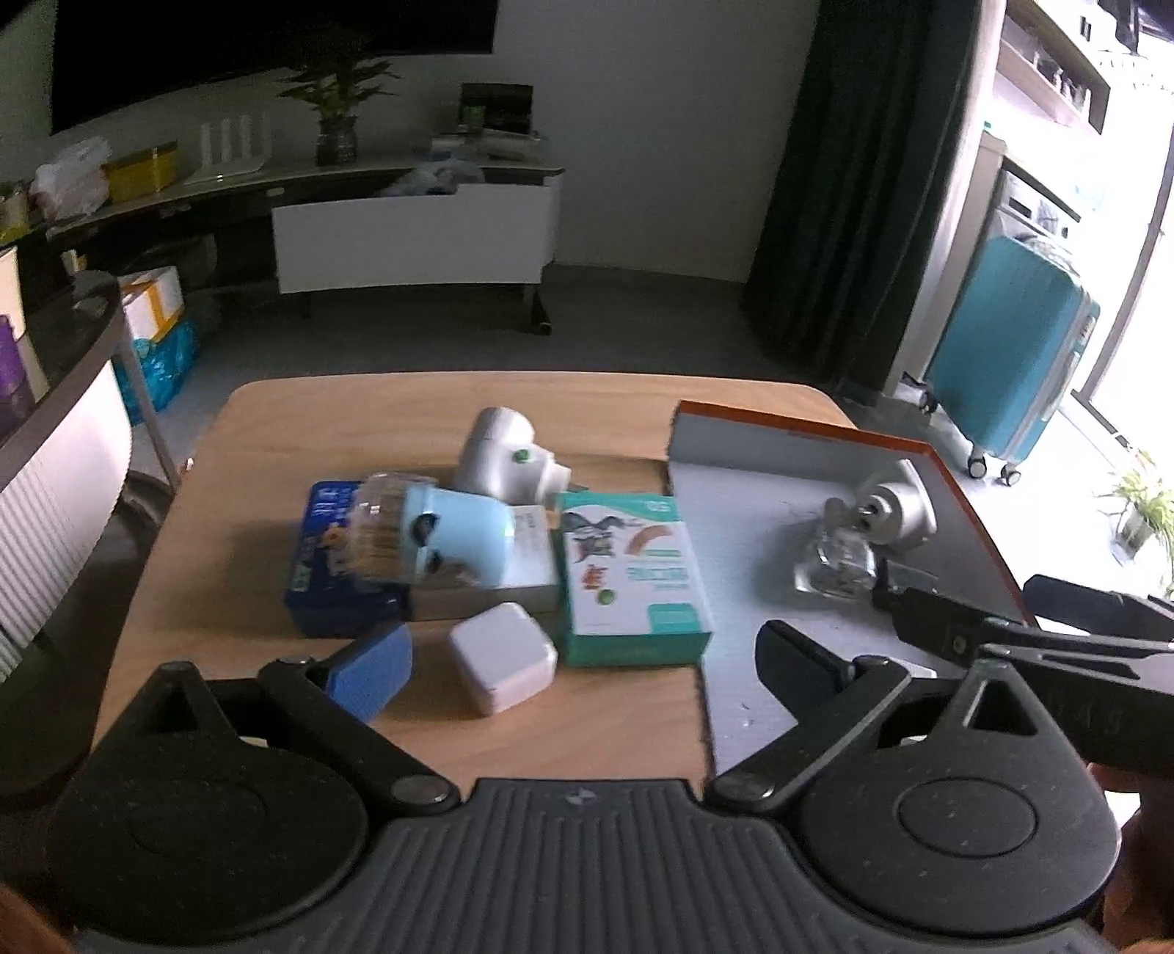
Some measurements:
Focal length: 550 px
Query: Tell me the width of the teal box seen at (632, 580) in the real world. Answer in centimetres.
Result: 6.8 centimetres
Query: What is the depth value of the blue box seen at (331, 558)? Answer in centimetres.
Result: 24.4 centimetres
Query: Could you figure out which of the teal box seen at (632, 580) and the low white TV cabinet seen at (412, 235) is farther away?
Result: The low white TV cabinet
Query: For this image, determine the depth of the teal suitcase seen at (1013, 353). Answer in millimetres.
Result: 989 millimetres
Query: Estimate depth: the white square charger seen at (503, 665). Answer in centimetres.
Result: 22.2 centimetres
